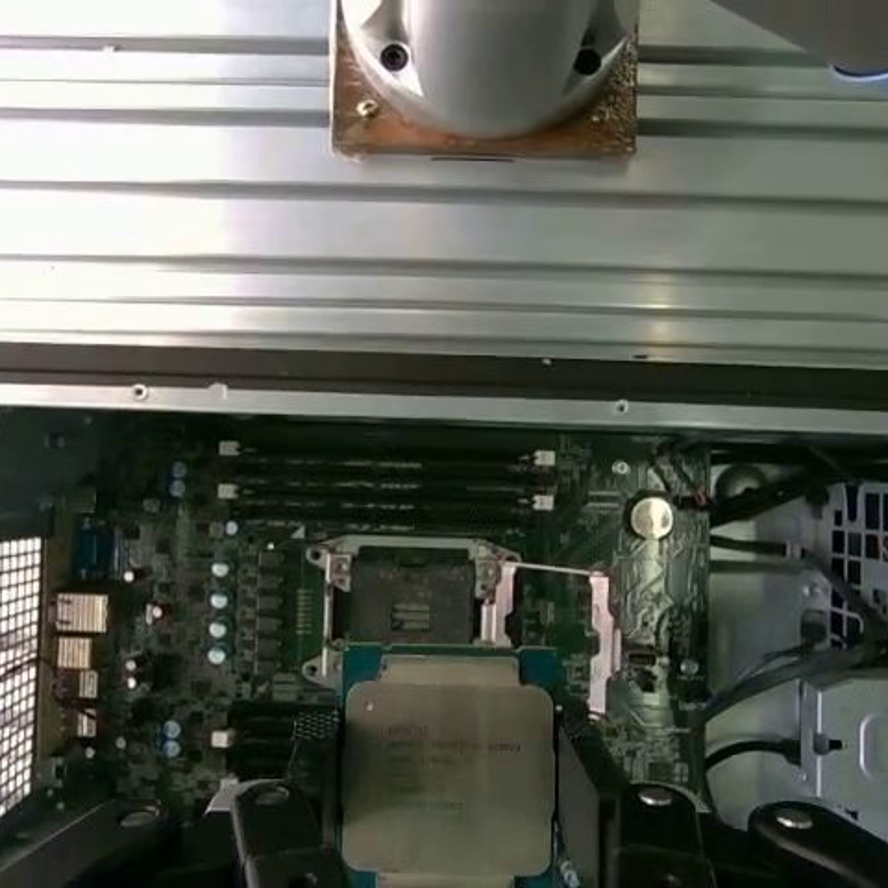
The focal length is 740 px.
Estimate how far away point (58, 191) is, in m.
0.39
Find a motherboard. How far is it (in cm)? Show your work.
Pixel: (241, 550)
Edge pixels: (52, 611), (705, 625)
Apparent size = √((705 - 52)² + (625 - 611)²) = 653 px
Physical size ≈ 30.4 cm
Distance = focal length × physical size / apparent size = 740 × 30.4 / 653 = 34.5 cm
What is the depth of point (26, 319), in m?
0.39
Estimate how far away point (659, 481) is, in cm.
35.4
